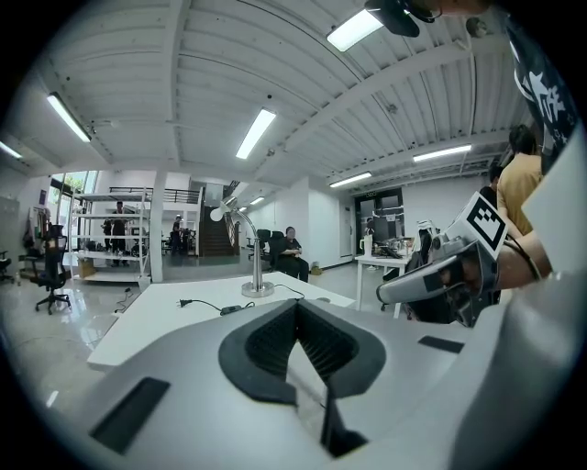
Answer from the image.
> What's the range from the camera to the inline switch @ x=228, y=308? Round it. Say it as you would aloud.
thirty-six centimetres
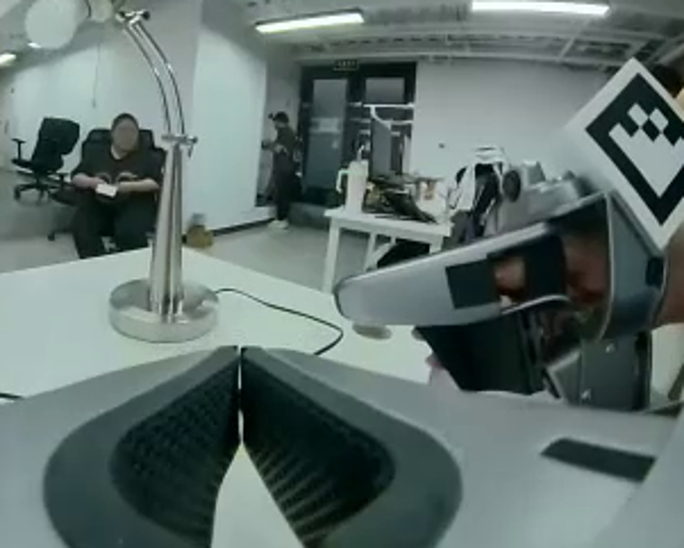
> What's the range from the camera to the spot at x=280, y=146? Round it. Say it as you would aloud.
four hundred forty-six centimetres
